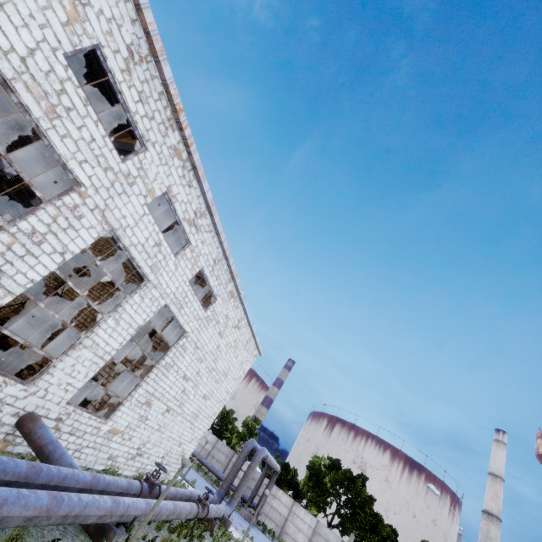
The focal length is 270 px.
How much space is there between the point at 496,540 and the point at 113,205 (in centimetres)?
10816

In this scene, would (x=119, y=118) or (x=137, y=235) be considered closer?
(x=137, y=235)

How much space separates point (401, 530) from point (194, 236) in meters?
100.0

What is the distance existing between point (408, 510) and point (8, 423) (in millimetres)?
101089

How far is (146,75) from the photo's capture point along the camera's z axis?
859 cm

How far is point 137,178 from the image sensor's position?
9492mm

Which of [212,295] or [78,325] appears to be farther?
[78,325]

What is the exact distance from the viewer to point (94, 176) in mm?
8328

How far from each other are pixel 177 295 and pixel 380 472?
9541 centimetres

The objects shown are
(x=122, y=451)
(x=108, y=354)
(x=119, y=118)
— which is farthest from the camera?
(x=122, y=451)

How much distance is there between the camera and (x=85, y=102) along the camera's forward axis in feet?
24.6

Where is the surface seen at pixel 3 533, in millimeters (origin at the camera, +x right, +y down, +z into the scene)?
(-6058, 5962, 6145)

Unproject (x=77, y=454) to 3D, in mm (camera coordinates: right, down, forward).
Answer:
(-8117, 7691, 11367)

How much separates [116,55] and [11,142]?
1898cm

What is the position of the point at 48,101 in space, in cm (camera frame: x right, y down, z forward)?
(-563, -430, 686)

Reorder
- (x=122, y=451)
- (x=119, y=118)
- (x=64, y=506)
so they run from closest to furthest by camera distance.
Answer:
(x=64, y=506)
(x=119, y=118)
(x=122, y=451)

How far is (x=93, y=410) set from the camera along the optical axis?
1349 centimetres

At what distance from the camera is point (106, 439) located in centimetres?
1244

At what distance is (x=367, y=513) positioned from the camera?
29.5 m

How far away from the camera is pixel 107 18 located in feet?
23.9

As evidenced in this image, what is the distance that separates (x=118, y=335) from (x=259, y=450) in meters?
15.2

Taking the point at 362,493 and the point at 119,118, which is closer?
the point at 119,118

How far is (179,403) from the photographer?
648 inches
